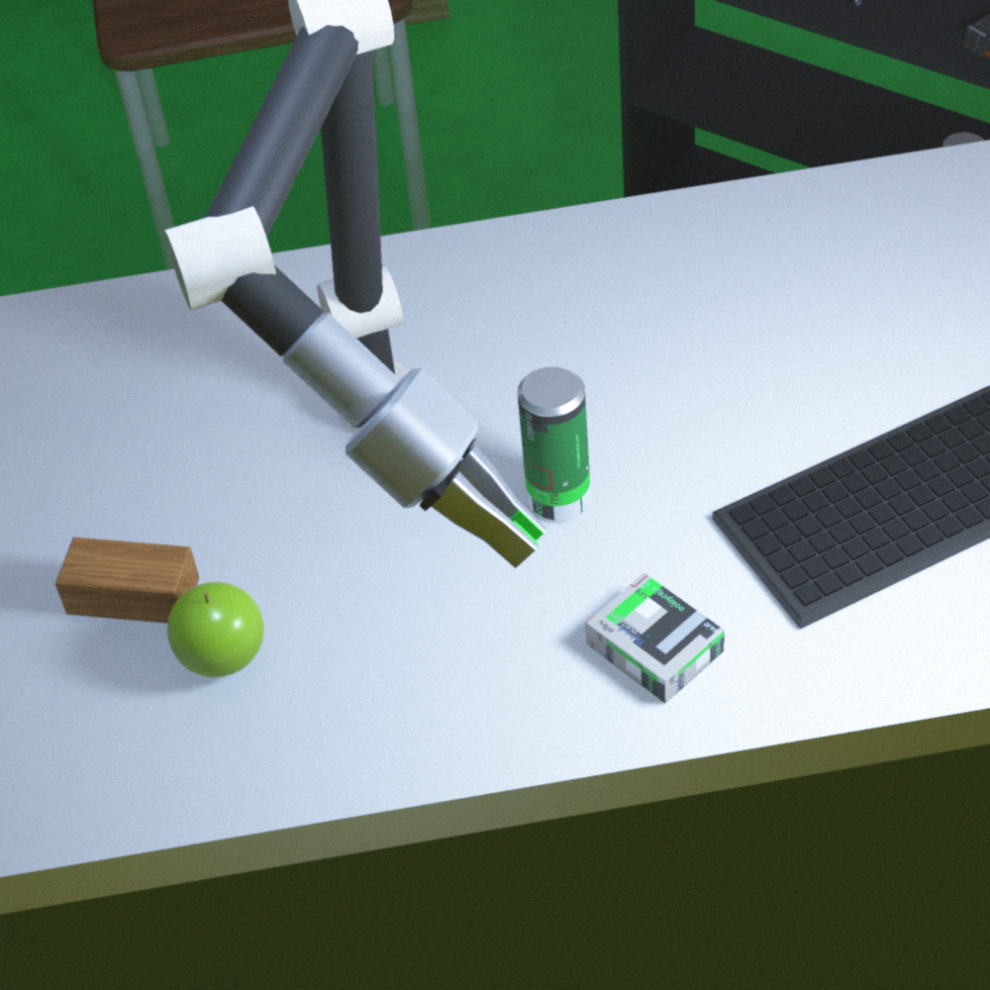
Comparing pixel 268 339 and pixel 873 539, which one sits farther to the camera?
pixel 873 539

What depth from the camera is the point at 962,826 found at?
40.14 inches

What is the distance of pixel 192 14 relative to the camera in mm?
2832

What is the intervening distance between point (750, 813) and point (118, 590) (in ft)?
2.49

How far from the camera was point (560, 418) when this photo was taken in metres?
1.57

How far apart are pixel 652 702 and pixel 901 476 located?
0.957 ft

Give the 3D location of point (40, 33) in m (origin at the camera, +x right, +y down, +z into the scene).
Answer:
(-0.805, -0.817, 3.610)

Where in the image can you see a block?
[125,579]

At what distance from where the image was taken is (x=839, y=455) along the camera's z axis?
167.8 centimetres

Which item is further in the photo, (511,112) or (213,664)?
(511,112)

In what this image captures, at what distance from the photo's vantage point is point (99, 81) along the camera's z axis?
3.50 m

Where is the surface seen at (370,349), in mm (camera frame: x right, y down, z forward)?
(-103, -120, 1687)

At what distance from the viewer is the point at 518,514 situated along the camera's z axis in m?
1.32

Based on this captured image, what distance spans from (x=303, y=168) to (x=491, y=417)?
1.66m

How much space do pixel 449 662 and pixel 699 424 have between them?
1.042 feet

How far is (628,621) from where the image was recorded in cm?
156.3

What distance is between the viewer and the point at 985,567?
1.61 m
